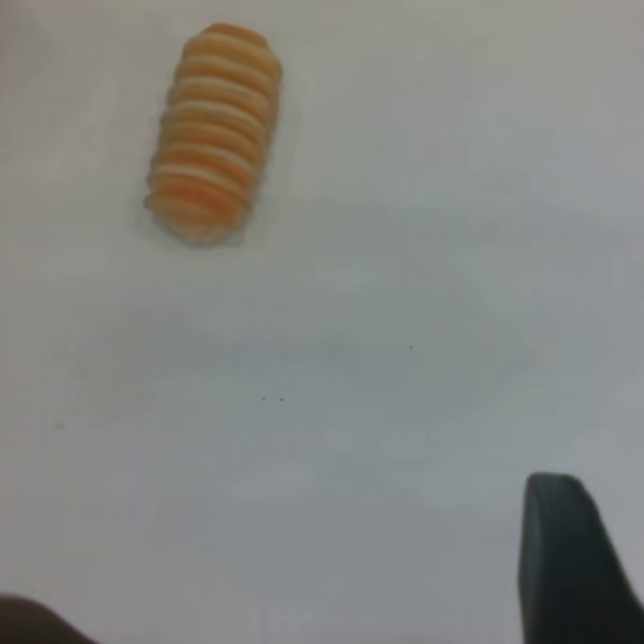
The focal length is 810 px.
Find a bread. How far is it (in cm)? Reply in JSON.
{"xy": [223, 97], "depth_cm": 47.8}
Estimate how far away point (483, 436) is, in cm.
44.0
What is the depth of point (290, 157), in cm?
51.2
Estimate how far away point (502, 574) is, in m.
0.41
